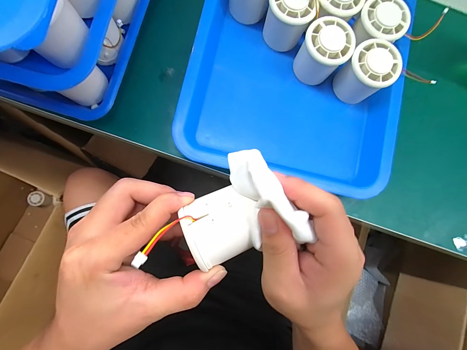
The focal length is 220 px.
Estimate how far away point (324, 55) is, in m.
0.249
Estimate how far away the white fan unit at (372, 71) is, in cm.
27.4
